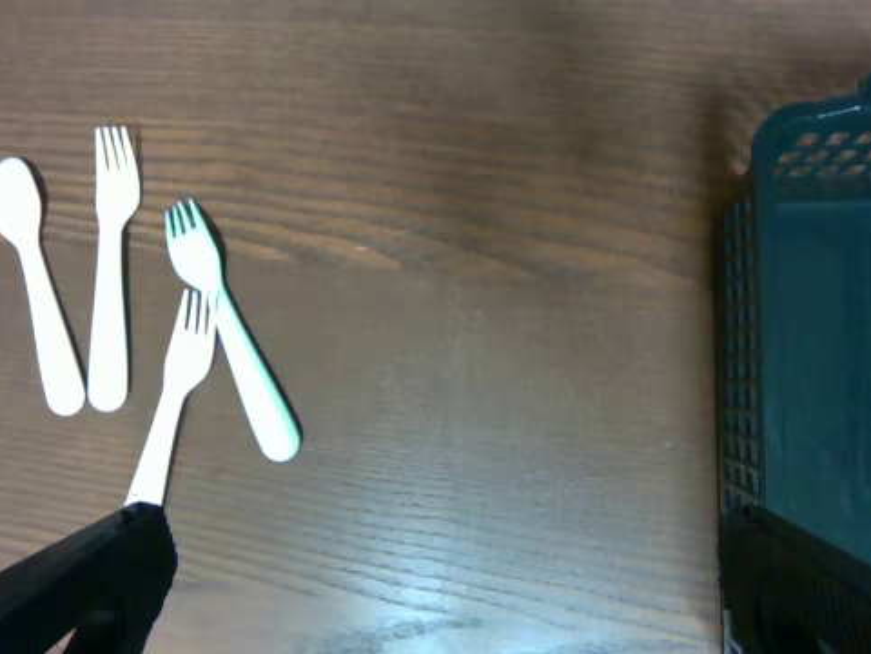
Query: If the end effector should aim straight at the fork at x=117, y=171, what in-plane move is needed?
Result: 0.191 m to the left; 0.003 m up
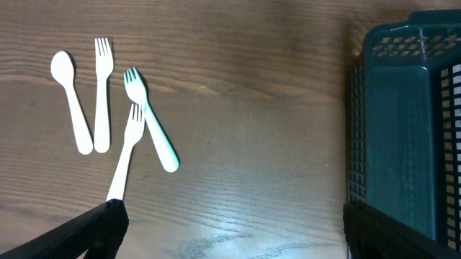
Query: If the end effector should aim straight at the fork at x=104, y=60, what in-plane move is needed?
Result: 0.187 m to the left; 0.015 m up
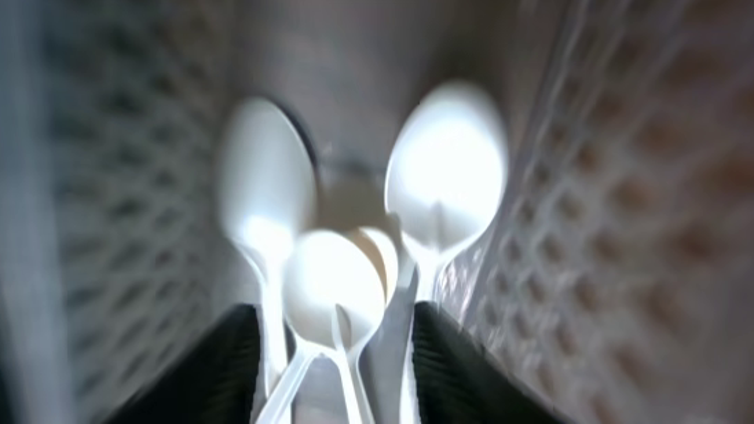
Query: If the end effector should aim straight at the spoon at x=449, y=160, what in-plane move is needed?
Result: 0.040 m to the right; 0.013 m up
